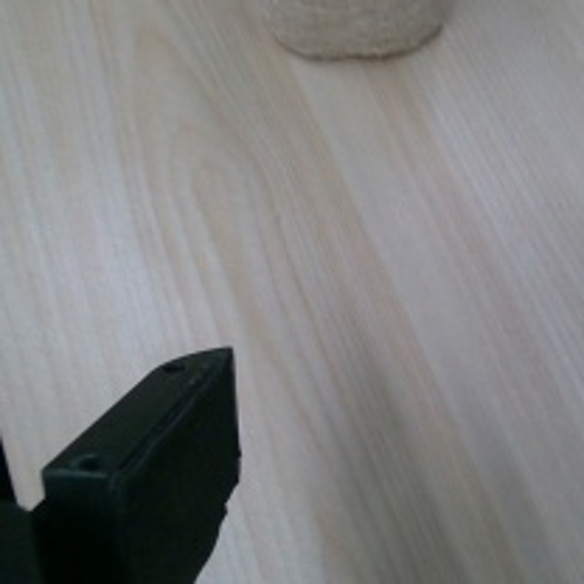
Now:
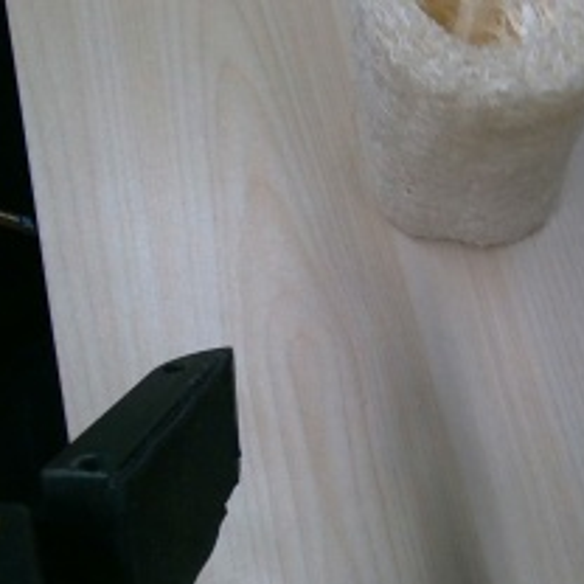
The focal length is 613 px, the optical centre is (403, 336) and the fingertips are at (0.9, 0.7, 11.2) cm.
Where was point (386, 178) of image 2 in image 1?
[273, 2]
